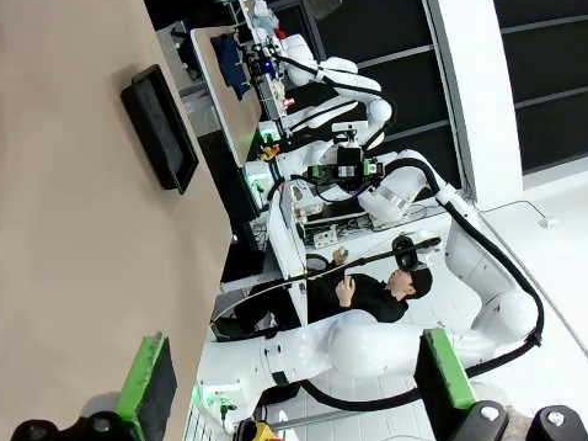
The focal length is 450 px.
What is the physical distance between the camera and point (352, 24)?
168.33 inches

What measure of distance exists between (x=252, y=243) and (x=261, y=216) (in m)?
0.241

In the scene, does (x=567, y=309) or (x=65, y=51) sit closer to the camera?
(x=65, y=51)

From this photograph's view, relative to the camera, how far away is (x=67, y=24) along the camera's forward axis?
462 millimetres

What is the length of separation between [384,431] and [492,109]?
3.402 meters

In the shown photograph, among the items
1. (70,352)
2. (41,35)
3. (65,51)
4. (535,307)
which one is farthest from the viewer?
(535,307)

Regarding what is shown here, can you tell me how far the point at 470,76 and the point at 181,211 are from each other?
428.4cm

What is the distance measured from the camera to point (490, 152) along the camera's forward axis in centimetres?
451.5

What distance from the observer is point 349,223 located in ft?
16.217

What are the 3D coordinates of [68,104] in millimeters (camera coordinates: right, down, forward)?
(-251, -129, 440)

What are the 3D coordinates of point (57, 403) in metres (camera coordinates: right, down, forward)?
(-0.191, 0.147, 0.302)

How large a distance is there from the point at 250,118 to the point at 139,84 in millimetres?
1678

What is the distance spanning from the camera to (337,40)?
14.252 ft

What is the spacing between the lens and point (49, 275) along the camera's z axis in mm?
348

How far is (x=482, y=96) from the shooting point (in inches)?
168.52

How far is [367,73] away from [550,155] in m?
2.463

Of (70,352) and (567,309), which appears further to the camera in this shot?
(567,309)

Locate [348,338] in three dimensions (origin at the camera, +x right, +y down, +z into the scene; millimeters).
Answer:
(105, 226, 833)

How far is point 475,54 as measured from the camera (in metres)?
4.108

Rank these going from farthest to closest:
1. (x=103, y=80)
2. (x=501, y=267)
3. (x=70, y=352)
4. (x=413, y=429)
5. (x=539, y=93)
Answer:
(x=539, y=93) > (x=413, y=429) > (x=501, y=267) > (x=103, y=80) > (x=70, y=352)

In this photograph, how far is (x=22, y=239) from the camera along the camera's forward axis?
32.4 cm

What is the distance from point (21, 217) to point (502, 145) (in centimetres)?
493.5

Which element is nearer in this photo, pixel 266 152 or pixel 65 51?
pixel 65 51
